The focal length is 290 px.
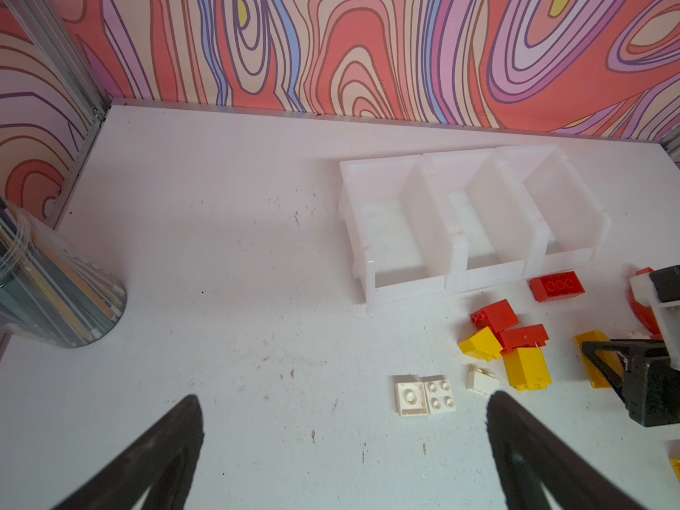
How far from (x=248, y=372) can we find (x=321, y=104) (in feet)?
1.50

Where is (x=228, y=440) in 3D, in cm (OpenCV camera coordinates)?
(-11.6, 17.9, 30.0)

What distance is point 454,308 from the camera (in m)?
0.40

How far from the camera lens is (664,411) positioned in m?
0.29

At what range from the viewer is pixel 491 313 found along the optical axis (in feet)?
1.20

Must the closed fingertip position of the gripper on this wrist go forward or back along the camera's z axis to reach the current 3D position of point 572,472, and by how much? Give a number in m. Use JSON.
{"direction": "back", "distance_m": 0.032}

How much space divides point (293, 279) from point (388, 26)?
398 millimetres

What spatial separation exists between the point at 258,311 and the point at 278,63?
0.39 metres

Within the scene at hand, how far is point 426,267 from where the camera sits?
410mm

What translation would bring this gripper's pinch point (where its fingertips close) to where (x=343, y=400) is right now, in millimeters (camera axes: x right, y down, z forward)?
(5, 106, 234)

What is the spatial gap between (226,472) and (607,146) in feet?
2.83

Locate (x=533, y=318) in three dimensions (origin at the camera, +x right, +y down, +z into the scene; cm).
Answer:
(27.3, 8.3, 40.4)

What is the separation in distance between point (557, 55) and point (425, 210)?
15.55 inches

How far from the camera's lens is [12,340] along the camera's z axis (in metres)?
0.31

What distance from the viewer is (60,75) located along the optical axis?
44.3cm

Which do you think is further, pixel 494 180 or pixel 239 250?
pixel 494 180

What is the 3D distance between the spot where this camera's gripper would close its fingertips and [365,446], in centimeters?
26.3

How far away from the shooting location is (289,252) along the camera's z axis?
39.9 cm

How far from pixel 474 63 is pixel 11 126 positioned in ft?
2.30

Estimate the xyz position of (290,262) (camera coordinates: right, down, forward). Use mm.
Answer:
(-67, 10, 393)

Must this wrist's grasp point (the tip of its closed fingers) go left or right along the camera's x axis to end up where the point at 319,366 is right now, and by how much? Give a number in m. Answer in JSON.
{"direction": "left", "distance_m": 0.023}

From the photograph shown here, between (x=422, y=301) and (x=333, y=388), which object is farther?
(x=422, y=301)

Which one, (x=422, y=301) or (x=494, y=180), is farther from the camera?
(x=494, y=180)

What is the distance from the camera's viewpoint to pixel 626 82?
54.5 cm

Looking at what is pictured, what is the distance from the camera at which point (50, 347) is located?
0.32 metres

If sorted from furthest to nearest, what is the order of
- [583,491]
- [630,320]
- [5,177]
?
[630,320] → [5,177] → [583,491]

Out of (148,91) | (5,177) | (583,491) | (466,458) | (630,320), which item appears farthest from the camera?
(148,91)
